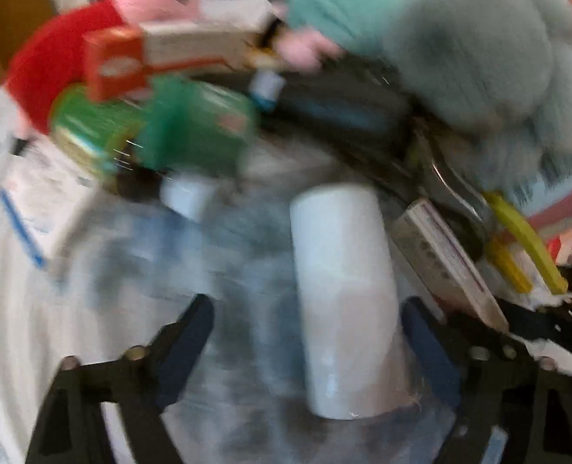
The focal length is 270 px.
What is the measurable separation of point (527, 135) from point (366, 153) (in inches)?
3.17

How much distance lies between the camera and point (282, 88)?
0.109m

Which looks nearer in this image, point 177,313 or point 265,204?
point 177,313

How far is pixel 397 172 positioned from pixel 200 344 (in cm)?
12.3

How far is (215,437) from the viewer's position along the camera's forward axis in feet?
0.358

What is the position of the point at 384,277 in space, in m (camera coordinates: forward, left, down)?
(0.108, -0.042, 0.020)

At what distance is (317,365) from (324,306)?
25 millimetres

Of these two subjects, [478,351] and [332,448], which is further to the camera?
[332,448]

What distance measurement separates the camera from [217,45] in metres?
0.154

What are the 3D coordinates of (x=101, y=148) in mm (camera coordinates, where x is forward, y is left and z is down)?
(114, 100, -44)

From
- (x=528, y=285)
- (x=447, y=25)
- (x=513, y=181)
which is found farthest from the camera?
(x=528, y=285)

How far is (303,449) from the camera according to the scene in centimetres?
11.1

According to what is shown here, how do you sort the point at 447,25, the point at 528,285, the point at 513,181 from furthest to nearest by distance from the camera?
the point at 528,285 → the point at 513,181 → the point at 447,25

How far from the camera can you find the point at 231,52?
16.6 centimetres

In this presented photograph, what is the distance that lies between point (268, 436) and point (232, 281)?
0.292ft

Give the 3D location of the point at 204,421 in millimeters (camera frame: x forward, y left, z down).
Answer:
(112, 45, 101)

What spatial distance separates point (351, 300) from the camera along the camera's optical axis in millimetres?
103

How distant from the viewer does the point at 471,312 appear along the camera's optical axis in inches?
4.42

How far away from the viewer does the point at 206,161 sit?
0.341 feet

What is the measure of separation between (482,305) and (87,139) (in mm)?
236

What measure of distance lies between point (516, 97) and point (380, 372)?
120mm

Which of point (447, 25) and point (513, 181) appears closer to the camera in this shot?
point (447, 25)

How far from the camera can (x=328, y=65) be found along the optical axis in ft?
0.355
